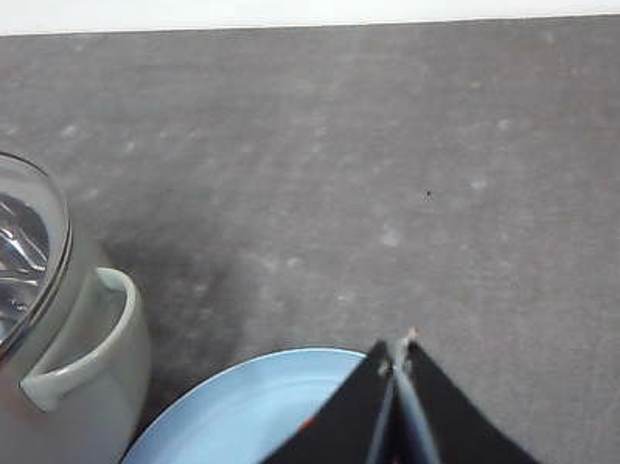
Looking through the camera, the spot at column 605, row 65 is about 25.2 inches away.
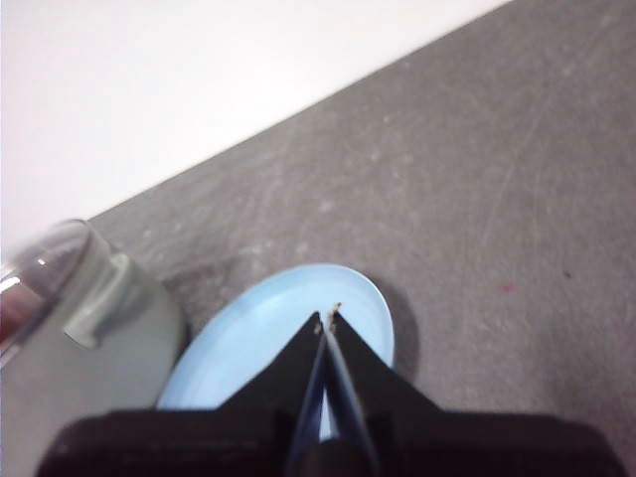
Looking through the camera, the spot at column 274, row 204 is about 22.7 inches away.
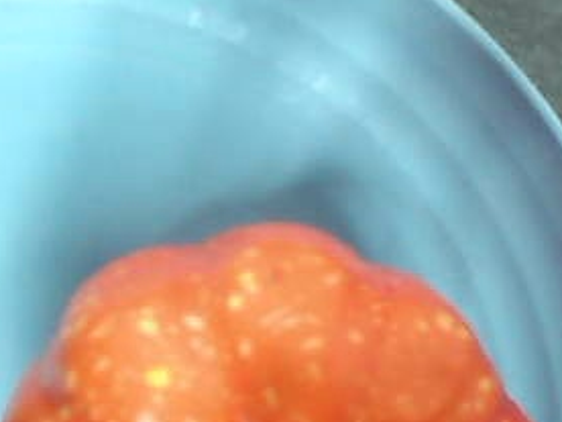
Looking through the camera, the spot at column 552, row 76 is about 6.9 inches away.
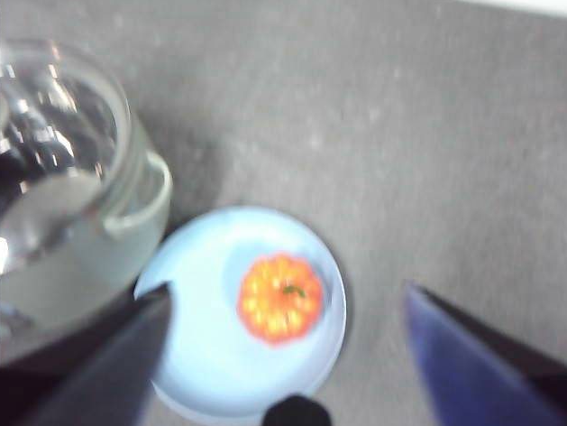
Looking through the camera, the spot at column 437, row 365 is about 4.2 inches away.
